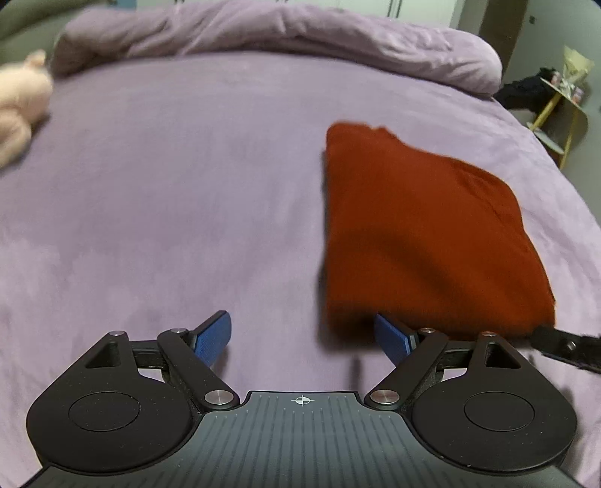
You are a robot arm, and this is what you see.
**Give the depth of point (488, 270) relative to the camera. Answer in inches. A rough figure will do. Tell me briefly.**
From the lens, point (488, 270) is about 7 in away.

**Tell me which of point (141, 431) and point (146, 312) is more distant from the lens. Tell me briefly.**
Checking point (141, 431) against point (146, 312), the farther from the camera turns out to be point (146, 312).

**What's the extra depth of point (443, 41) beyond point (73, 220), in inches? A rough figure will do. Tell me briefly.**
The depth gap between point (73, 220) and the farther point (443, 41) is 17 in.

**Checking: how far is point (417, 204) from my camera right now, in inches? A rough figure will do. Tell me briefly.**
Looking through the camera, point (417, 204) is about 8 in away.

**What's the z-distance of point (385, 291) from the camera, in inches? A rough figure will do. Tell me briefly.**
The distance between the lens and point (385, 291) is 6 in.

